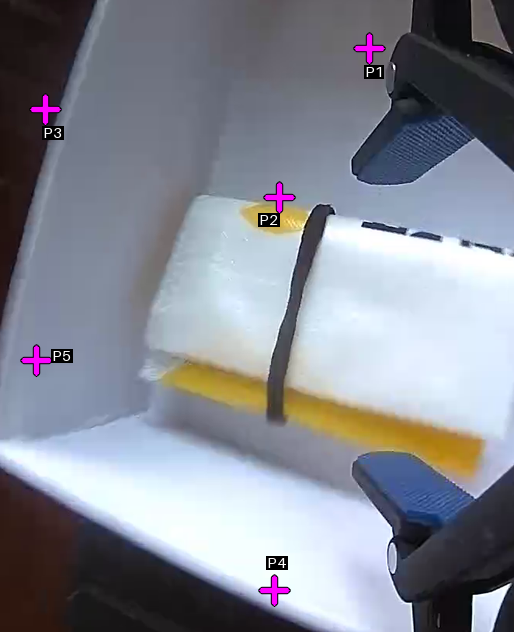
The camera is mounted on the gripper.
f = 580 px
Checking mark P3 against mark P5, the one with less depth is mark P5.
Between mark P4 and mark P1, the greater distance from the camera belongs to mark P1.
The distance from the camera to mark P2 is 30.1 centimeters.
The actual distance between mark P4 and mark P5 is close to 13.5 centimeters.
